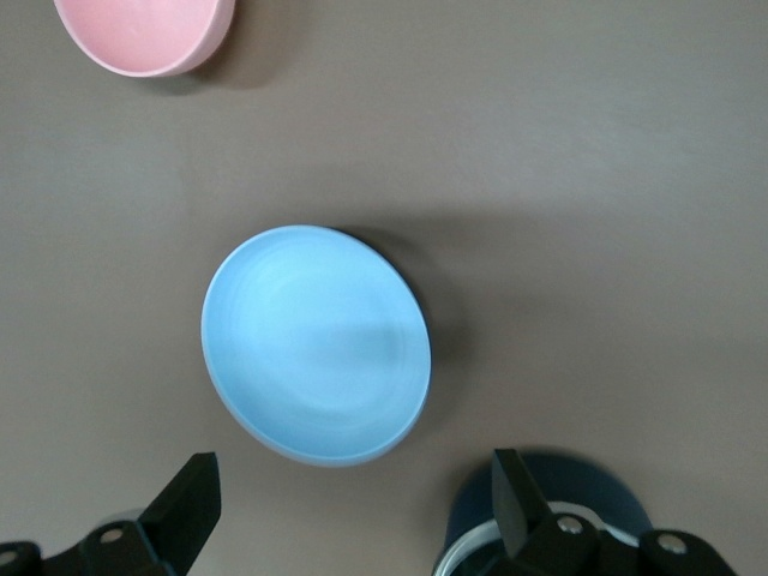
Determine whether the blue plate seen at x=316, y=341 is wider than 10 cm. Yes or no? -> Yes
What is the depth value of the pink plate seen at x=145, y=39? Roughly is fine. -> 36 cm
